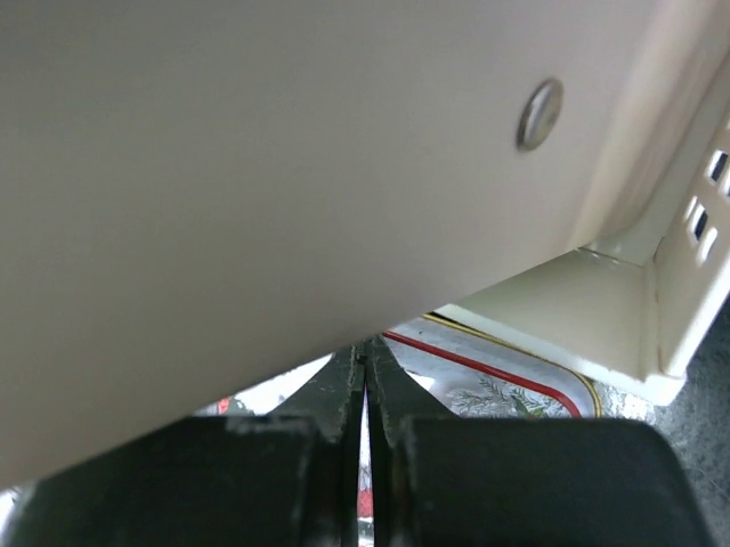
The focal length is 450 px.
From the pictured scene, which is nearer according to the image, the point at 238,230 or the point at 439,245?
the point at 238,230

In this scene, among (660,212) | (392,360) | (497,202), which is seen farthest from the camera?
(660,212)

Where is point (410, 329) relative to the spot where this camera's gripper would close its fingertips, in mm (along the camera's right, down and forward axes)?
(16, -2, 6)

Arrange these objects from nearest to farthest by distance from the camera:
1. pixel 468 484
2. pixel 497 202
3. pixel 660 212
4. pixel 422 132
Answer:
pixel 468 484 → pixel 422 132 → pixel 497 202 → pixel 660 212

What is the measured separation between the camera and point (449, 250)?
7.8 centimetres

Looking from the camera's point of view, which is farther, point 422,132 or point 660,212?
point 660,212

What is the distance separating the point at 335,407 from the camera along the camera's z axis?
8.1cm

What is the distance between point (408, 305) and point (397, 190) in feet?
0.074

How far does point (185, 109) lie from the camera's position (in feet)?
0.131

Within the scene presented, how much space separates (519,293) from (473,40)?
2.70 inches

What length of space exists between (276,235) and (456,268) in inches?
1.58

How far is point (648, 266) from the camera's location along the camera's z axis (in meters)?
0.142

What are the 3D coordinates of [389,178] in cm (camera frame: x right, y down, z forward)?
(0.3, -1.3, 6.0)

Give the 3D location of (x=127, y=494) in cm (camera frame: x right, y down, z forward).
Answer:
(-1.7, 1.5, 3.0)

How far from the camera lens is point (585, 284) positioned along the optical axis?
4.87 inches

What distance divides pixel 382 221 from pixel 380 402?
0.117 feet

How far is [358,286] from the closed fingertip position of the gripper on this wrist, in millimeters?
85

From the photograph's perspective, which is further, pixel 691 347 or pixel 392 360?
pixel 392 360

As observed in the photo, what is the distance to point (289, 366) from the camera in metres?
0.063

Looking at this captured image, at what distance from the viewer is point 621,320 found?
0.102m

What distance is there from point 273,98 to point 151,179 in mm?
14

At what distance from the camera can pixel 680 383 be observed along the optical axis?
76mm

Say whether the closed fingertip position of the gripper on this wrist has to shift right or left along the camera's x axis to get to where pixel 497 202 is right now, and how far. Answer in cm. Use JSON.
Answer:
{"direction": "right", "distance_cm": 2.5}

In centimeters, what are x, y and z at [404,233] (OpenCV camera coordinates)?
(0.5, -0.7, 6.7)

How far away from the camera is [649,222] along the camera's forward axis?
145mm

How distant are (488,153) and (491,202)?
0.010 metres
